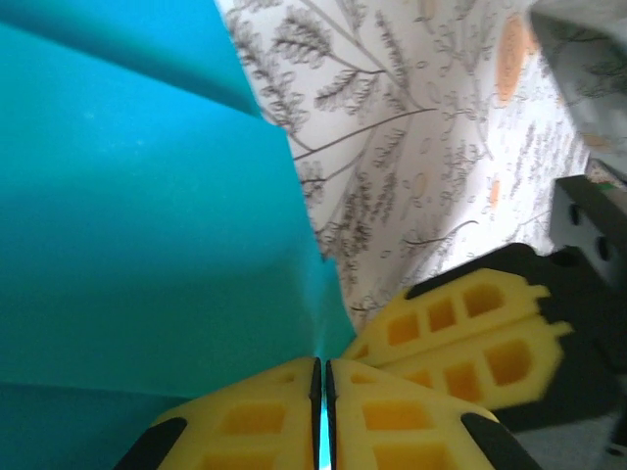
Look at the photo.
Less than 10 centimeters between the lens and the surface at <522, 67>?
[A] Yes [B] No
B
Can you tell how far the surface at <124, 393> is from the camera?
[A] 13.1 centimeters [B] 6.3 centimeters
B
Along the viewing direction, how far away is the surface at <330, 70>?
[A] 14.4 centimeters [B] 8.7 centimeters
B
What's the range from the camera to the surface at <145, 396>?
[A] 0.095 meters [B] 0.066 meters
B
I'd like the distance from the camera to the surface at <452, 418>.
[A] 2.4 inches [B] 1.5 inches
A
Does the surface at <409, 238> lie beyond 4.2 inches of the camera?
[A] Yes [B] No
A
